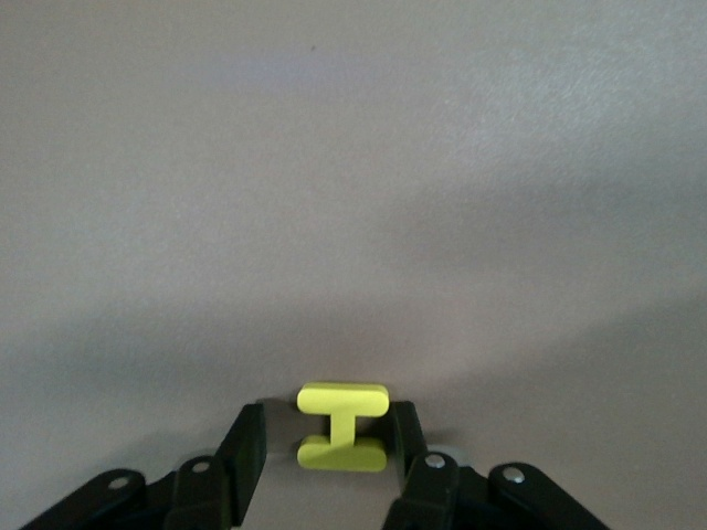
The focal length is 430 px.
Checking: how far is the surface at 431,512 from the surface at 35,385?
15.5 centimeters
Distance from the surface at 176,462 to the surface at 45,321?
7.1 centimeters
the depth at the surface at 689,473?
14.9 centimeters
